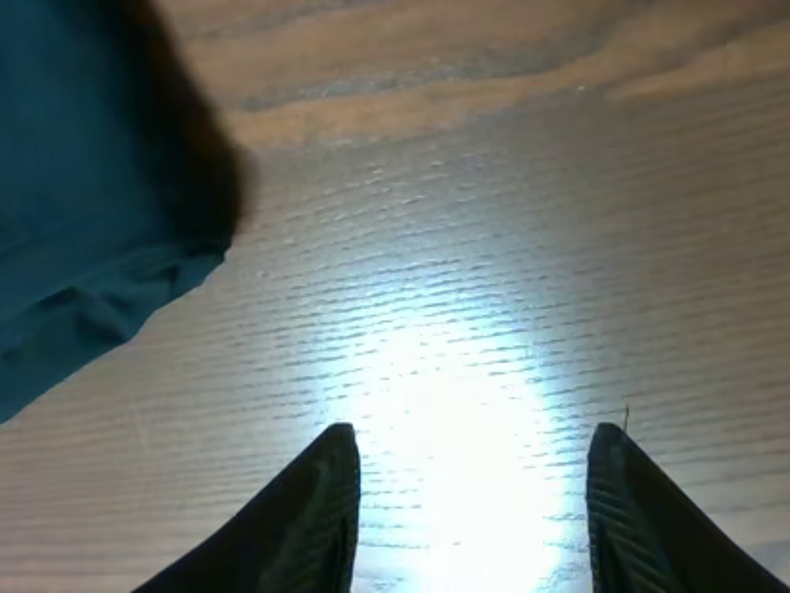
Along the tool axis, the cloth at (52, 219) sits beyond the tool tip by 10.8 cm.
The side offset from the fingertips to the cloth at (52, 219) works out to 13.5 cm to the left.
